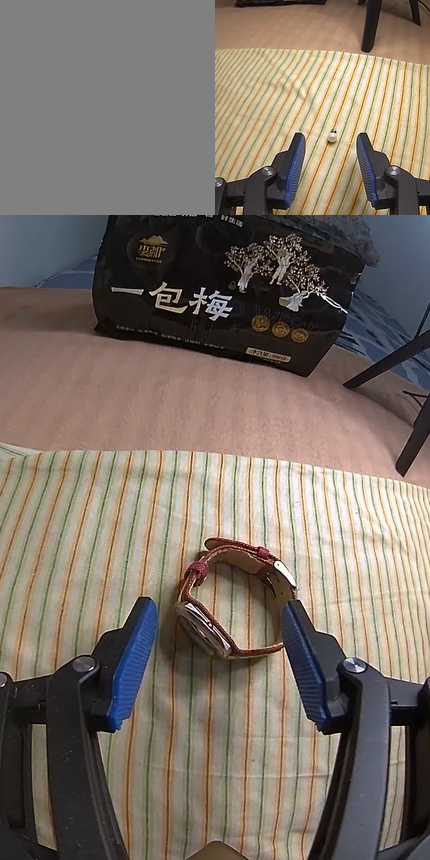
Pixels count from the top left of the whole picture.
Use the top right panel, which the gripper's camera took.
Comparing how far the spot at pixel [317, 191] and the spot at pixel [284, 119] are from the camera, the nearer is the spot at pixel [317, 191].
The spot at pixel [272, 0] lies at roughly 29.2 cm from the camera.
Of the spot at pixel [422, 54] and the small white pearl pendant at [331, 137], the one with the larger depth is the spot at pixel [422, 54].
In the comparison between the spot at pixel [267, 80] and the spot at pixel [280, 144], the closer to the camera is the spot at pixel [280, 144].
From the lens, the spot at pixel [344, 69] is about 18.8 cm away.
